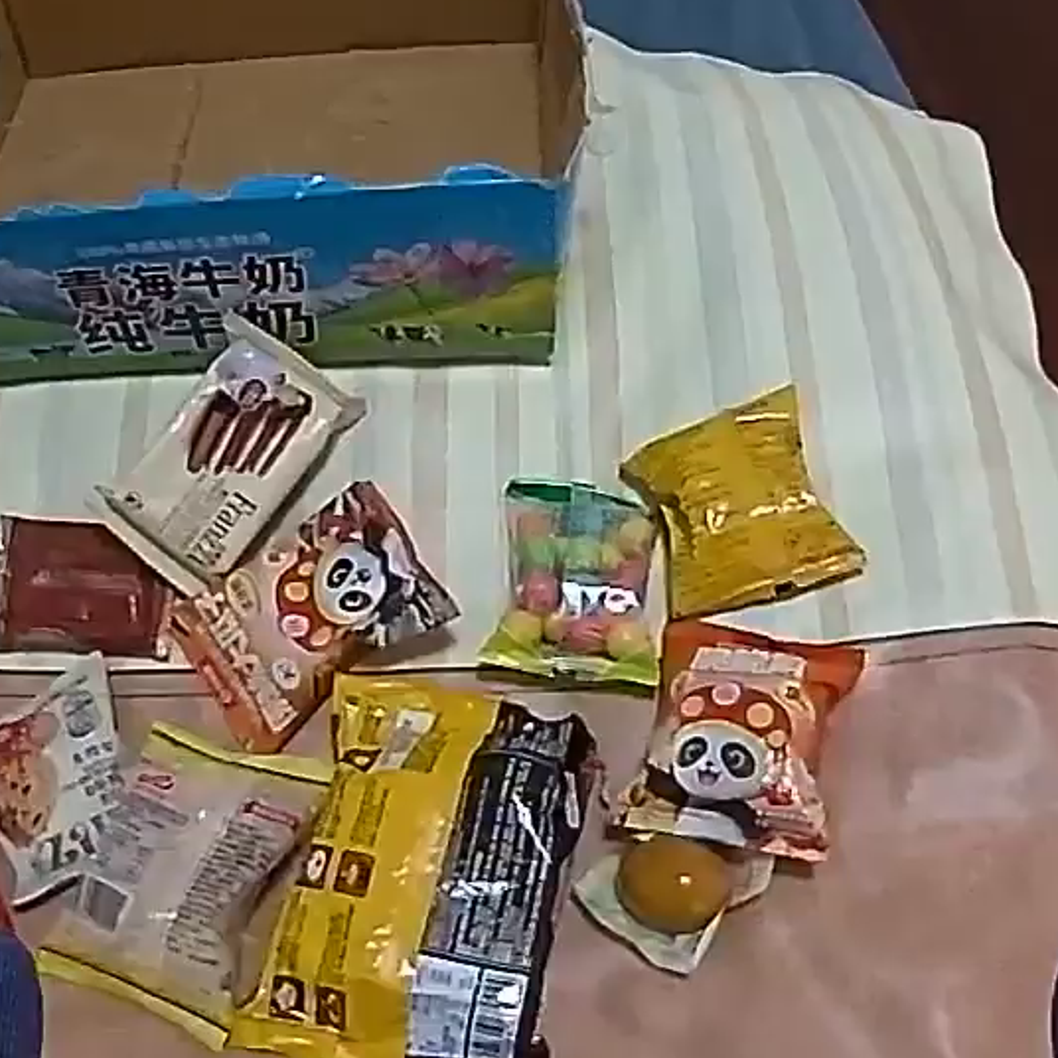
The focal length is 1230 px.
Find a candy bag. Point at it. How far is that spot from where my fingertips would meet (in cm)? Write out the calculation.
Where the fingertips would meet: at (556, 909), depth: about 12.9 cm
Candy bag: at (573, 573), depth: about 51.5 cm
Ahead = object depth - fingertip depth = 51.5 - 12.9 = 38.6 cm
Right of the fingertips: about 1.0 cm
Down from the fingertips: about -3.6 cm
Total distance = sqrt(ahead^2 + right^2 + down^2) = sqrt(38.6^2 + 1.0^2 + (-3.6)^2) = 38.8 cm
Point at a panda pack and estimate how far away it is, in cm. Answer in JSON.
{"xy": [737, 751], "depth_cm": 46.4}
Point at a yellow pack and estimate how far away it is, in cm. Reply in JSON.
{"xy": [364, 891], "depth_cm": 44.4}
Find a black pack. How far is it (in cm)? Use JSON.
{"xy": [496, 899], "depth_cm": 44.6}
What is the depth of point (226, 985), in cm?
43.4
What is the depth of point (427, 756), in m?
0.478
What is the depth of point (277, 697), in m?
0.493
